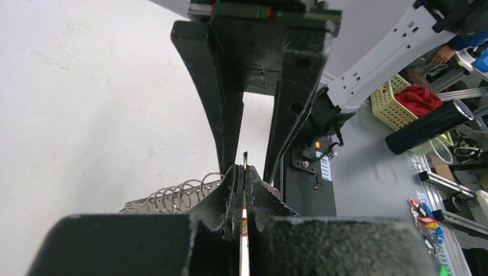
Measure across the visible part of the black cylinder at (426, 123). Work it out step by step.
Physical span ≈ 6.8 cm
Opposite edges: (423, 116), (433, 137)
Apparent span = √((433 - 423)² + (137 - 116)²) = 23 px
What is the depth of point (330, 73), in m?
0.825
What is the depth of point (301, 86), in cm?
13.4
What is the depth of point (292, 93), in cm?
14.0
